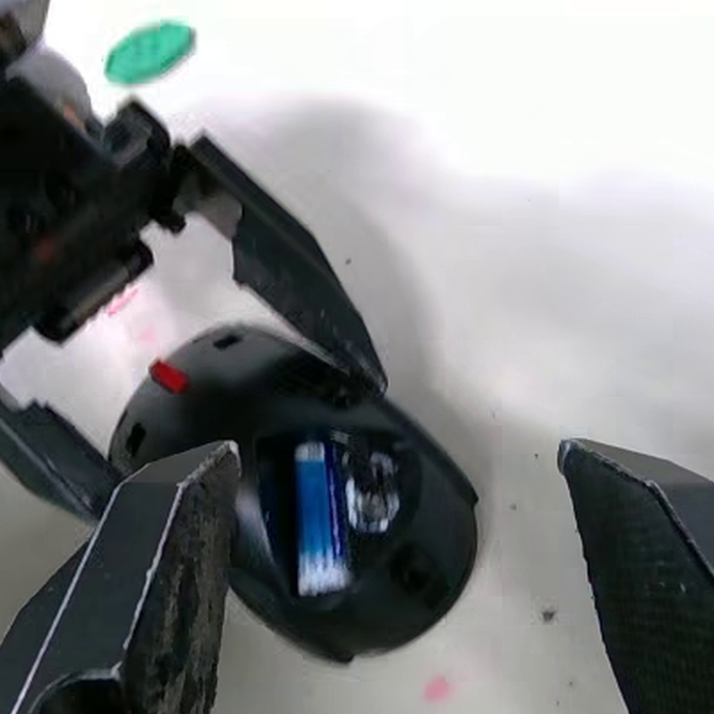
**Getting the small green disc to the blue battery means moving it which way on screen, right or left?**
right

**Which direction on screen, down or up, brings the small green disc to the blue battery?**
down

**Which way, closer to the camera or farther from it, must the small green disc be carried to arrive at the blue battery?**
closer

